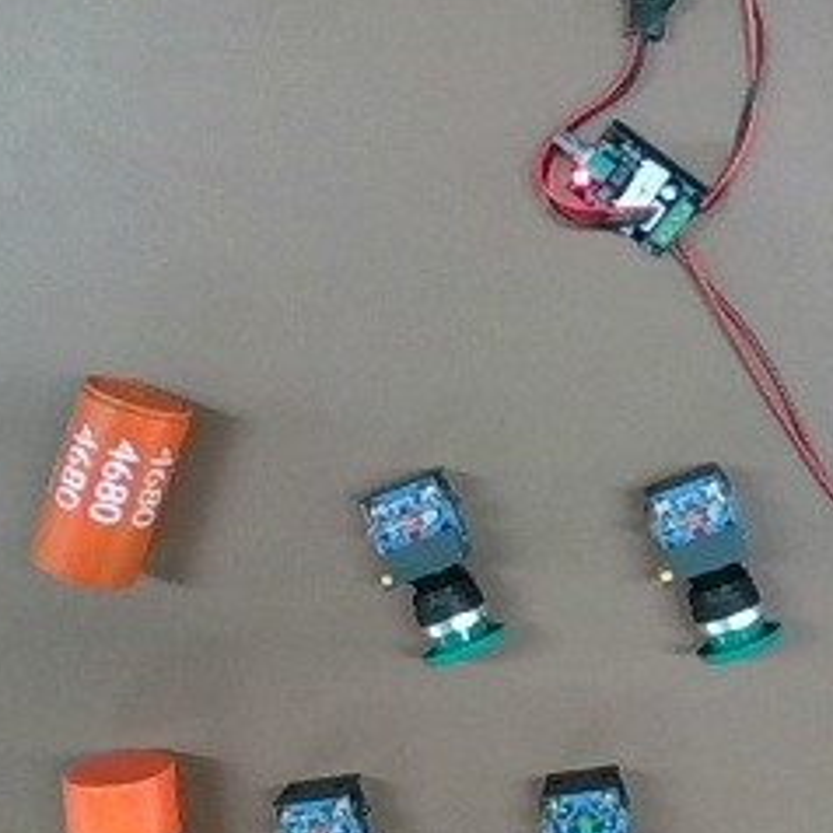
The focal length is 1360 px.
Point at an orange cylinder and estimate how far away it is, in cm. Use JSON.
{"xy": [127, 425], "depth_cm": 54.4}
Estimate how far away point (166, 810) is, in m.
0.576
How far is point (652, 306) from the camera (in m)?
0.574
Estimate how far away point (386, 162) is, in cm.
57.0
